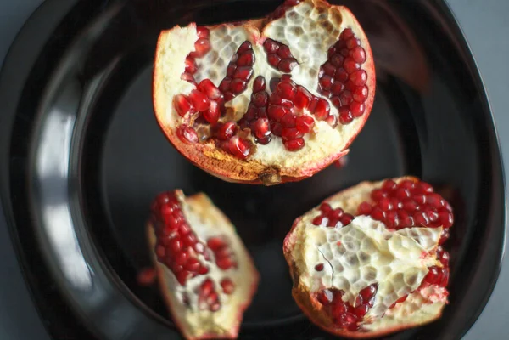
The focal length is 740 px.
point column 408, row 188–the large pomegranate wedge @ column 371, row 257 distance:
0.037 m
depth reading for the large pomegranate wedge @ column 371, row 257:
0.285 m
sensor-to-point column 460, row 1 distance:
0.334 m
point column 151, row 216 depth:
0.311 m
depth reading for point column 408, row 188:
0.304 m
